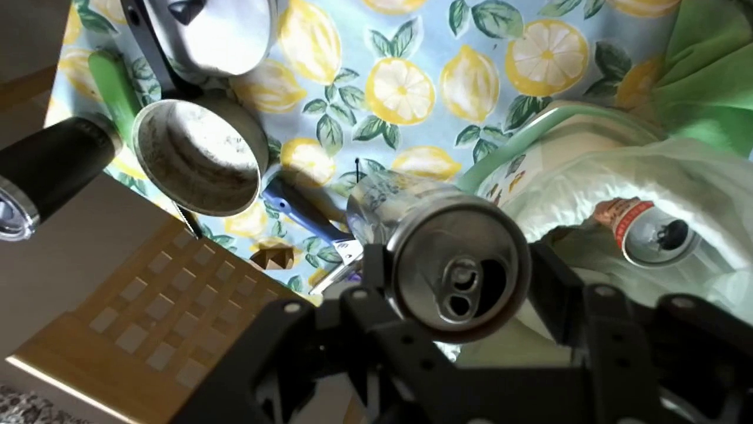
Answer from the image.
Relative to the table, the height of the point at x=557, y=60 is zero centimetres.
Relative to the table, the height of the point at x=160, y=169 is four centimetres.
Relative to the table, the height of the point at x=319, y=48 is zero centimetres.
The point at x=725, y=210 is twenty centimetres above the table.
